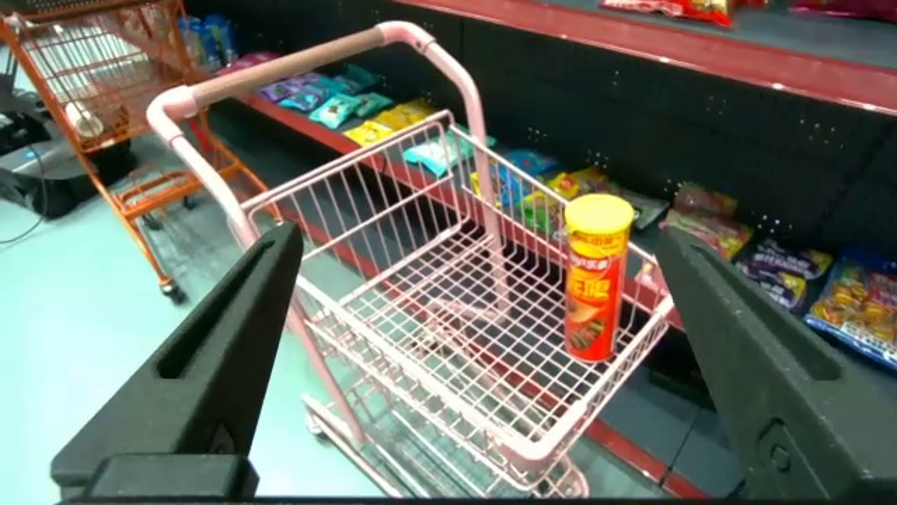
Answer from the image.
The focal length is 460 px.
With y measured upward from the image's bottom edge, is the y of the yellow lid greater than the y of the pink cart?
No
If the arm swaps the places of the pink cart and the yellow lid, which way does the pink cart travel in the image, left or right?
Right
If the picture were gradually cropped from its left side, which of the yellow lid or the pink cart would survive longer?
The yellow lid
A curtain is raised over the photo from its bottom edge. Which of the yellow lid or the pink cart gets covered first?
The yellow lid
